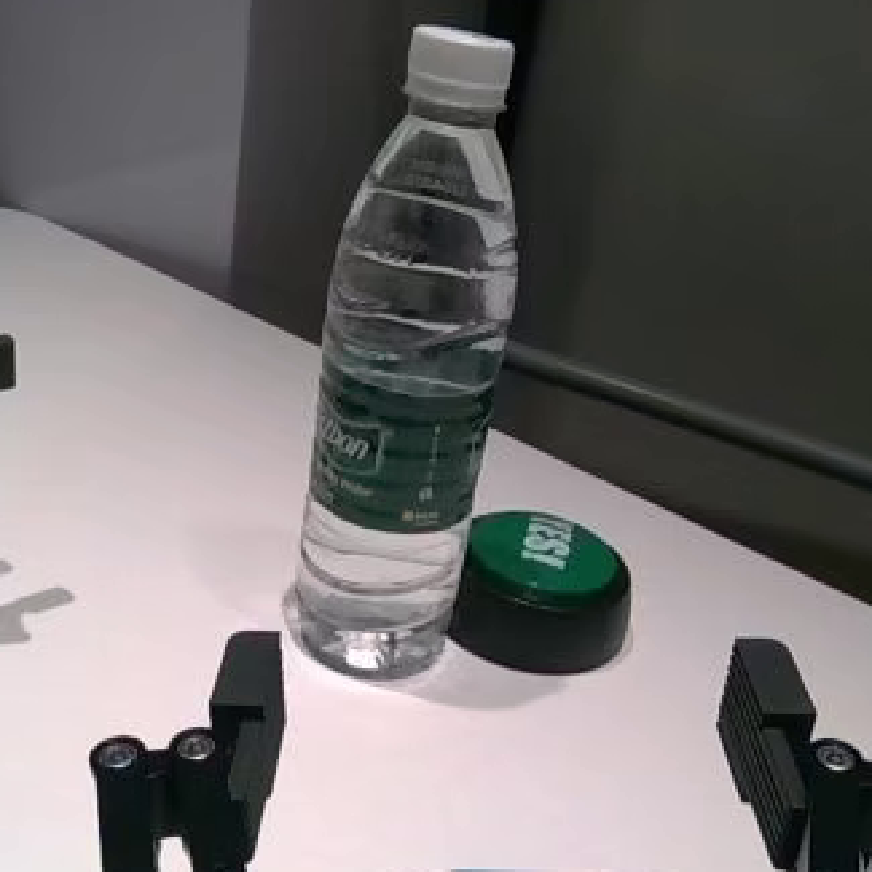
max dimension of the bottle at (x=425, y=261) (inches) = 8.9
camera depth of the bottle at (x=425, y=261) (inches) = 13.0
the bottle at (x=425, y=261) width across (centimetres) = 5.9
